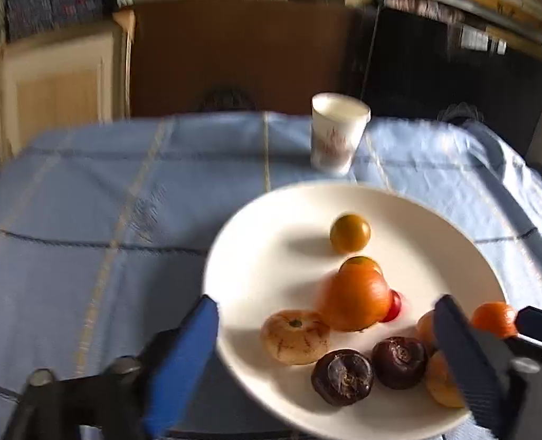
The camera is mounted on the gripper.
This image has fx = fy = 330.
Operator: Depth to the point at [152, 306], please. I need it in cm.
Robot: 25.0
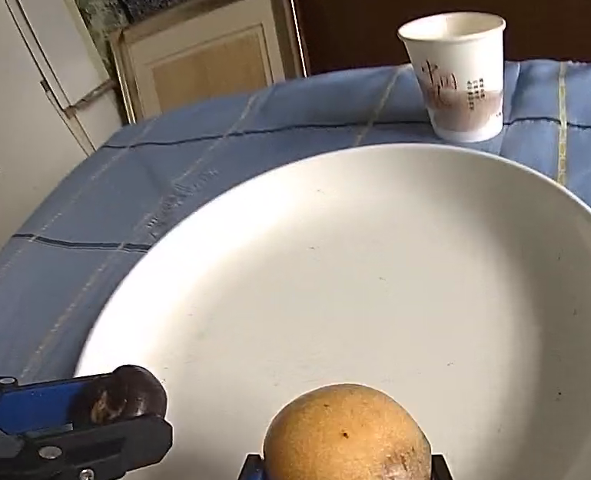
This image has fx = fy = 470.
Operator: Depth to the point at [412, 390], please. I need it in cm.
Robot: 18.2
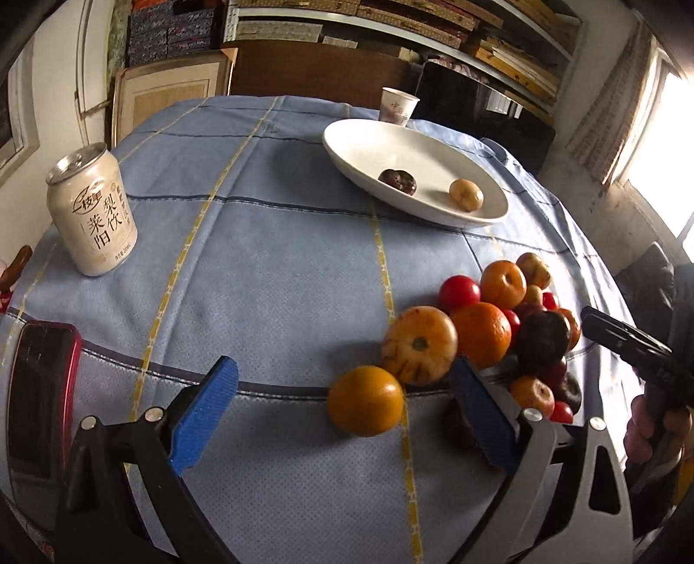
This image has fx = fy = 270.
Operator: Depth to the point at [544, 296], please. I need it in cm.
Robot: 21.6
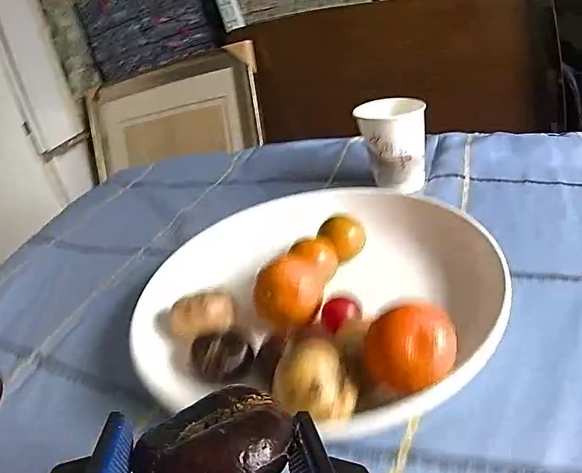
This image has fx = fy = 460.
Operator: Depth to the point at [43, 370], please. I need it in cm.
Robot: 33.4
